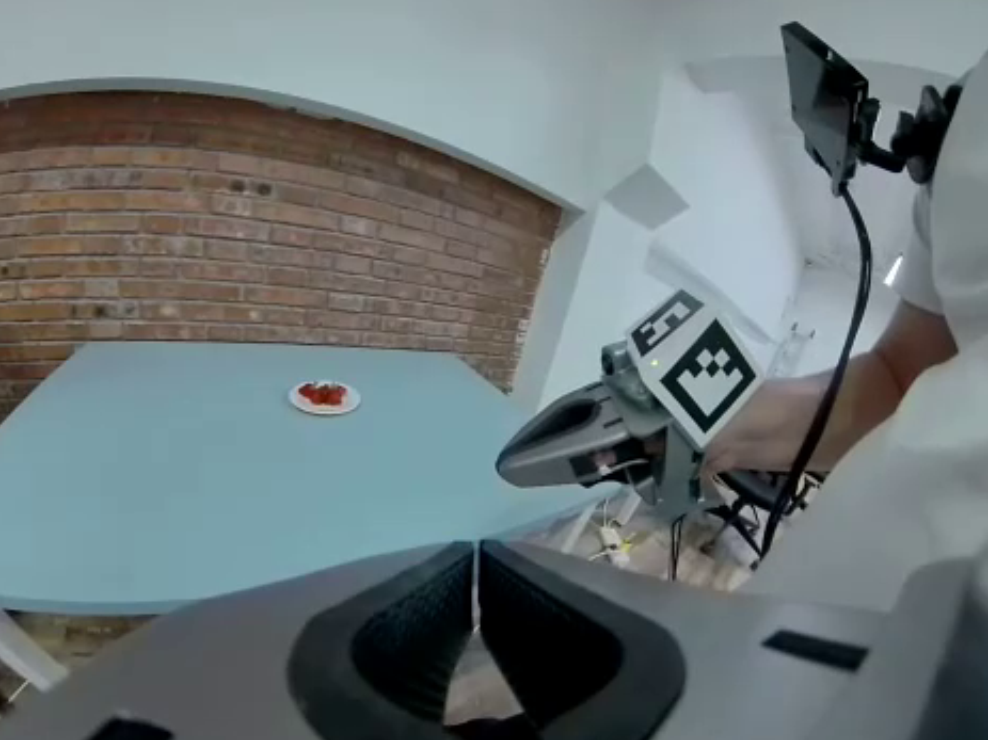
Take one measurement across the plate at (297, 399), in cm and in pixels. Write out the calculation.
Actual size ~ 14.8 cm
Edges: (289, 397), (359, 397)
Size in the image = 359 - 289 = 70 px
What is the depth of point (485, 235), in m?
1.041
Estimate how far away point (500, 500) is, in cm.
50.5
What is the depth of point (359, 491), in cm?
44.4
